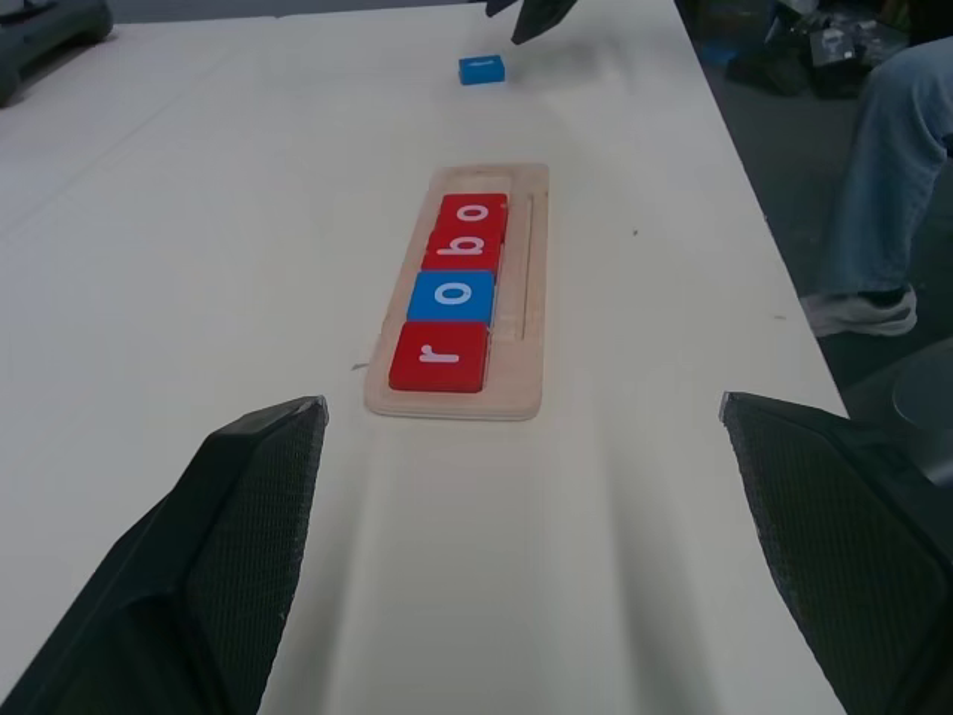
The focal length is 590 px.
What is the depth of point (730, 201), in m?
0.275
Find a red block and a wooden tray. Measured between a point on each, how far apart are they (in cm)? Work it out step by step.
Red block: pixel (438, 356), depth ≈ 20.1 cm
Wooden tray: pixel (511, 395), depth ≈ 19.3 cm
Gap in the image plane ≈ 2.8 cm
Depth gap = 20.1 − 19.3 = 0.8 cm
Straight-line distance = √(gap in the image plane² + depth gap²) = √(2.8² + 0.8²) = 2.9 cm
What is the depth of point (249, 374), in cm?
21.4
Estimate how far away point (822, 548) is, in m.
0.076
